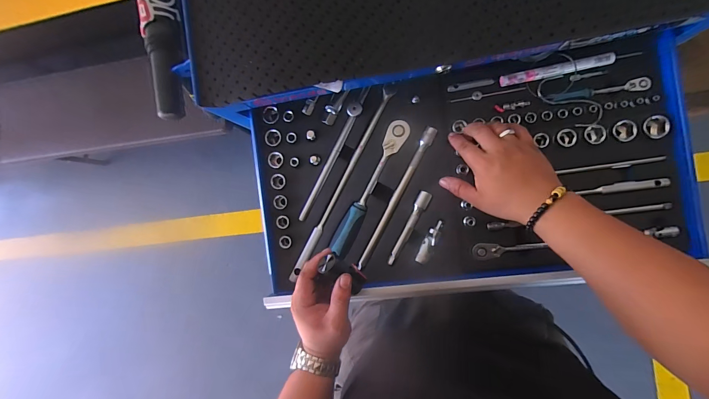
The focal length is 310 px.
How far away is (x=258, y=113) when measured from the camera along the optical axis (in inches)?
19.31

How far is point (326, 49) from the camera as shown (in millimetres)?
399

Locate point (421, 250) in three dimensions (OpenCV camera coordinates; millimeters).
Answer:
(100, 76, 472)

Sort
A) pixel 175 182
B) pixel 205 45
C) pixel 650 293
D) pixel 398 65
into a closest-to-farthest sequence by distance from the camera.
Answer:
pixel 650 293, pixel 398 65, pixel 205 45, pixel 175 182

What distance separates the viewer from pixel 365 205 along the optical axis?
0.483 metres

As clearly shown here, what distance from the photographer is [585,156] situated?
0.424 metres

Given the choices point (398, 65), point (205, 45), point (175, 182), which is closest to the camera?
point (398, 65)

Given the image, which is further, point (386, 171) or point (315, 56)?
point (386, 171)

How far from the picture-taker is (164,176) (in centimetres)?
188.7

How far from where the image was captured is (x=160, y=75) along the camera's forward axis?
481 mm

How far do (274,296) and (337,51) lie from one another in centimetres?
36.3

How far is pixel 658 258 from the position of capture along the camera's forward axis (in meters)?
0.286

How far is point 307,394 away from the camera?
0.384 meters

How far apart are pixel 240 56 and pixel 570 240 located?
0.456 m

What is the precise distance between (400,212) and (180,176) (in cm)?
171.9

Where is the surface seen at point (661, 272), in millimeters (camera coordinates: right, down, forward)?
(272, 64, 278)

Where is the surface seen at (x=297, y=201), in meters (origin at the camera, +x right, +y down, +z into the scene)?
(-0.090, 0.003, 0.495)

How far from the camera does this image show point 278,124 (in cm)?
49.1

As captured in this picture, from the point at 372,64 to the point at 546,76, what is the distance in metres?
0.243

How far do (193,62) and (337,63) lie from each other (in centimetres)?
20.5

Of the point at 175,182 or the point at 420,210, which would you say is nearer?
the point at 420,210

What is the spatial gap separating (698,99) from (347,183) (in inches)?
59.36

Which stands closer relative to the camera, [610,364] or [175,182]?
[610,364]
